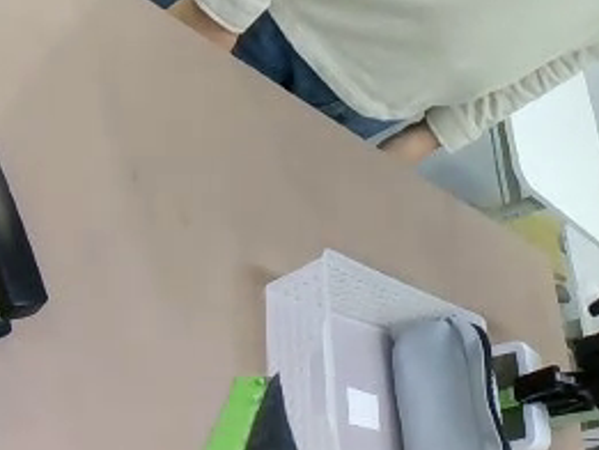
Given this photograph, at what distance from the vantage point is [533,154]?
1.449 metres

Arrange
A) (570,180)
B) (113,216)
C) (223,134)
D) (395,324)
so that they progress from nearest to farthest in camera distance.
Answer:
1. (113,216)
2. (223,134)
3. (395,324)
4. (570,180)

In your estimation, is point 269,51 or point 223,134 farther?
point 269,51

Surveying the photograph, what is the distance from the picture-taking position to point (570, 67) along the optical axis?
912mm

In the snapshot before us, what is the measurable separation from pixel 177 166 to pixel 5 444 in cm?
28.3

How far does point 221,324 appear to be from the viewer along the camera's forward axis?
666 millimetres

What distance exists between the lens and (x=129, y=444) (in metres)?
0.555

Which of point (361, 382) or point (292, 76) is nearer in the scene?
point (361, 382)

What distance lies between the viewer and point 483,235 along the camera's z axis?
3.688 feet

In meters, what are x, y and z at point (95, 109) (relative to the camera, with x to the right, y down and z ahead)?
(-0.158, -0.085, 0.619)

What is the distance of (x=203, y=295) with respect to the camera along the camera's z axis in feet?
2.160

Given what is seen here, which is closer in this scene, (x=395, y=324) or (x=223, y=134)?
(x=223, y=134)

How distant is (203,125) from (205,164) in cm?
3.6

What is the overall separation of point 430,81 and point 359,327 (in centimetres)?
28.7

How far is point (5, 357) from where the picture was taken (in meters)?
0.498

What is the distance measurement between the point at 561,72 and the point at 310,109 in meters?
0.300

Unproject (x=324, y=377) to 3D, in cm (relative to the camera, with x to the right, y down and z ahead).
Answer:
(1.8, 12.3, 66.3)

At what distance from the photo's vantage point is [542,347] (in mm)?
1180

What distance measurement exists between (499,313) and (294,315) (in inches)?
19.04

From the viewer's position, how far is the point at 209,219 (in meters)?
0.692

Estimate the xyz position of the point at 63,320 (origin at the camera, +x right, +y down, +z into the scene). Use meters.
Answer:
(-0.160, 0.064, 0.543)

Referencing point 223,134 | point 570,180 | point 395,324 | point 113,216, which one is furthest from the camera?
point 570,180

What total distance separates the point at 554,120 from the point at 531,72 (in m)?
0.727
